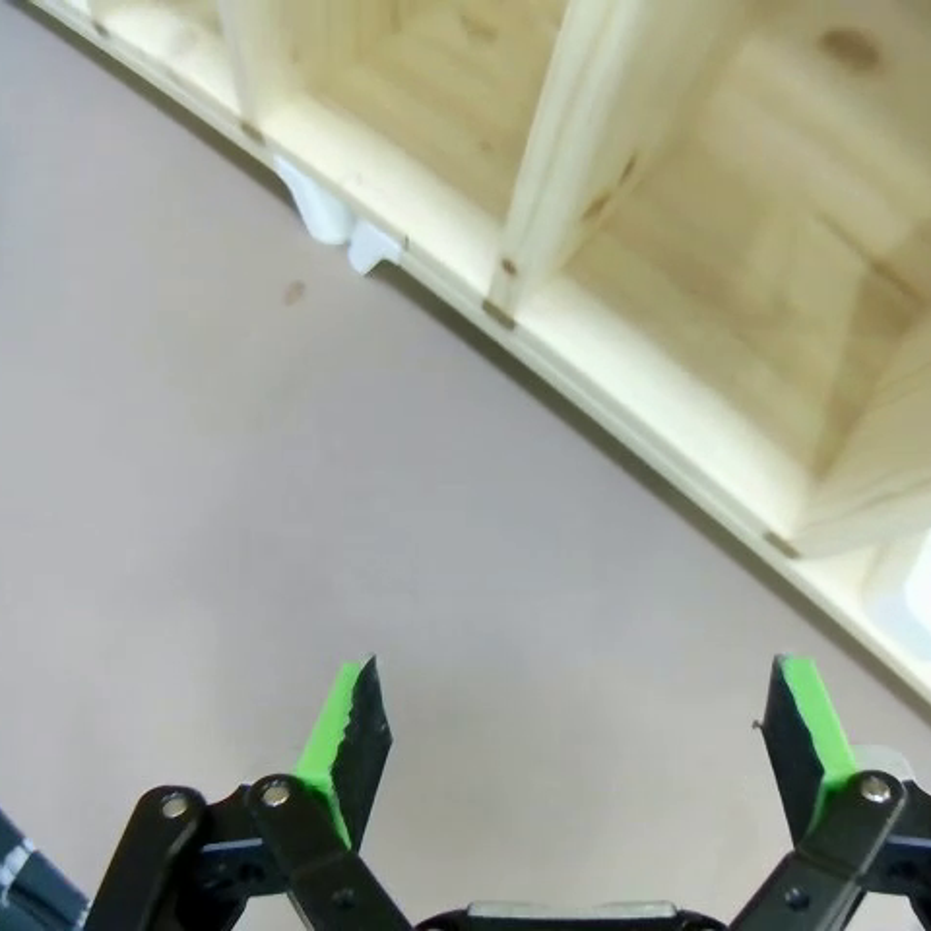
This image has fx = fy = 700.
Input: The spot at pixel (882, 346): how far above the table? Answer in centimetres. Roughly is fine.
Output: around 7 centimetres
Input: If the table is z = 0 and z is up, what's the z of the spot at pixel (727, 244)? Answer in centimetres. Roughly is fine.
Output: around 7 centimetres
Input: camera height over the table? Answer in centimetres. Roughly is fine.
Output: around 38 centimetres
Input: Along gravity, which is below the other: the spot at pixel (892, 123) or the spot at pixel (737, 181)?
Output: the spot at pixel (737, 181)
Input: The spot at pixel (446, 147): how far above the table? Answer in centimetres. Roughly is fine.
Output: around 7 centimetres
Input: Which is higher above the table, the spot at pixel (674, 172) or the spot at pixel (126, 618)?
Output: the spot at pixel (674, 172)
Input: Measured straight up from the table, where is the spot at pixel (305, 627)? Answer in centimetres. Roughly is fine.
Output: around 0 centimetres
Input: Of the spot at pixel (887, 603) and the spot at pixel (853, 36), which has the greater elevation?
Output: the spot at pixel (853, 36)
